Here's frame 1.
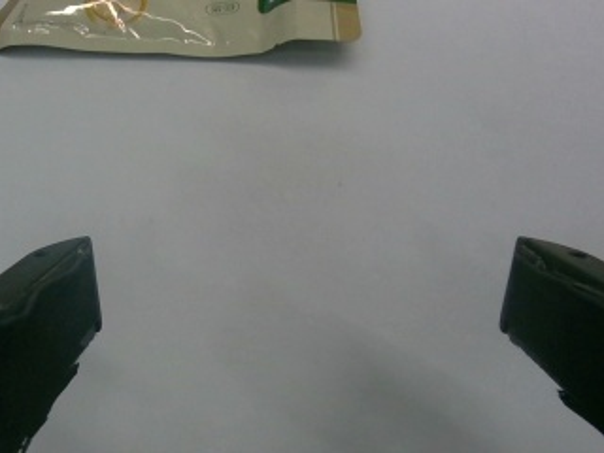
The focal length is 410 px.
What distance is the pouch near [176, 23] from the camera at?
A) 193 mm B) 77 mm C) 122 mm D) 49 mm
A)
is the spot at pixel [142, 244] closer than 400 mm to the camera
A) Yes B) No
A)
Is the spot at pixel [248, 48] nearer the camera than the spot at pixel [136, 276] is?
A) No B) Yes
A)
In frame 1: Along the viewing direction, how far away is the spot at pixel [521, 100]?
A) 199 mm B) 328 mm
A)
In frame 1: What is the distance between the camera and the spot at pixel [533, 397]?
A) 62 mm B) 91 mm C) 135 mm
C)
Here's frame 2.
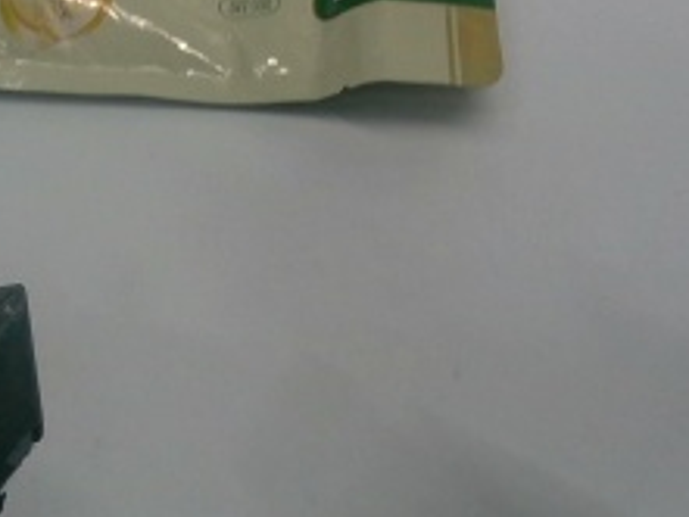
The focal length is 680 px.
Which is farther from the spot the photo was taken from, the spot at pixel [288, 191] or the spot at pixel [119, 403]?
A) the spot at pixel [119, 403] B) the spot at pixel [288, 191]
B)
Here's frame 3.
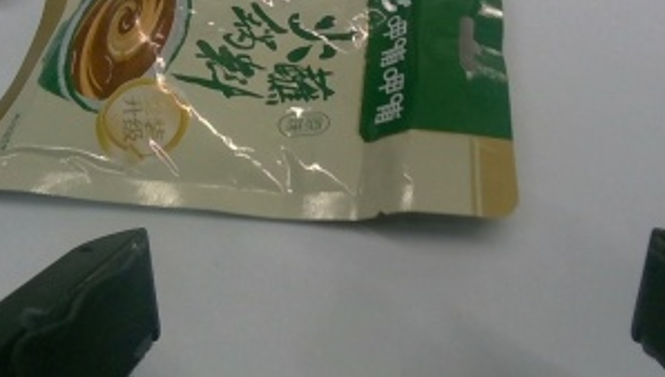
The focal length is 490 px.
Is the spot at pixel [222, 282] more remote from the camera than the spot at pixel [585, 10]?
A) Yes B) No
B)
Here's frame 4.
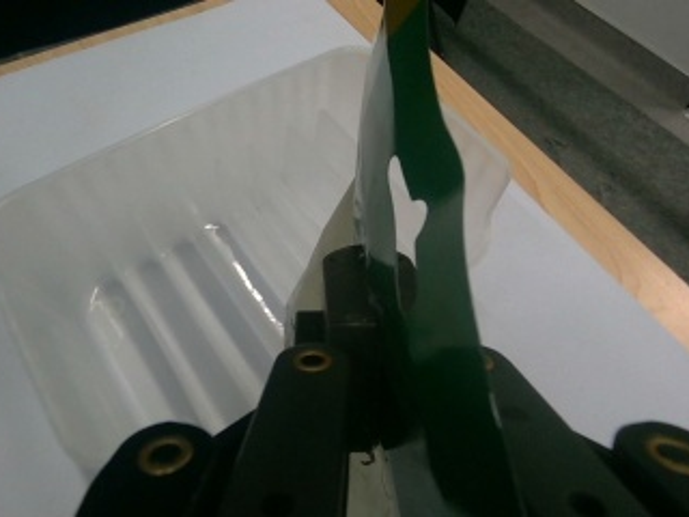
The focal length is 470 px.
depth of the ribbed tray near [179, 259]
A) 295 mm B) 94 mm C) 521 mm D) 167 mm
A)
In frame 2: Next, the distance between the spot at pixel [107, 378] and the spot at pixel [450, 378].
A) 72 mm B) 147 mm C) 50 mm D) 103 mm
A)
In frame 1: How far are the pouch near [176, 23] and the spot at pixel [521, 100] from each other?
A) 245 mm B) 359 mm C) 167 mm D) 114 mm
C)
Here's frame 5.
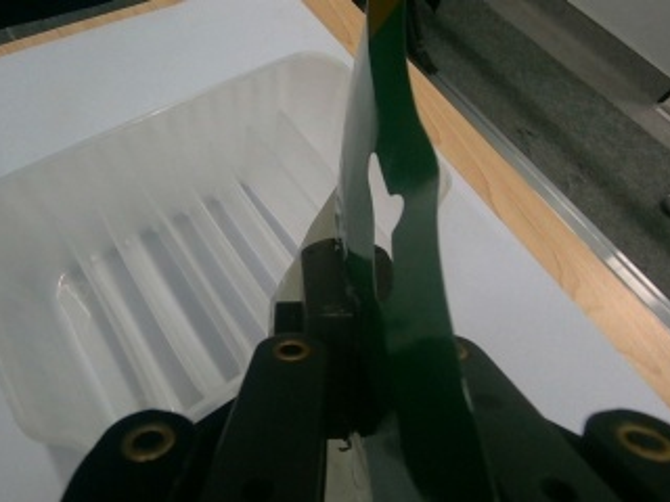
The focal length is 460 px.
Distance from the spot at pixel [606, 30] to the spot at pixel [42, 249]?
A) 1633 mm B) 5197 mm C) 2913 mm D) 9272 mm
A)
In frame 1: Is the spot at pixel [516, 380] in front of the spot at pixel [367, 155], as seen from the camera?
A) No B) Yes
B)
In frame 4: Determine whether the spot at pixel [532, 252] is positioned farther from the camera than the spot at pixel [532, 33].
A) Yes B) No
B)
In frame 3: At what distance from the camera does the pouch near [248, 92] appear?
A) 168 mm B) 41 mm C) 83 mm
A)
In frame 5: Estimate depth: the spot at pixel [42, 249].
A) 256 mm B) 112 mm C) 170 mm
A)
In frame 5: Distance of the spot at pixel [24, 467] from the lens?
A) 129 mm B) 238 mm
B)
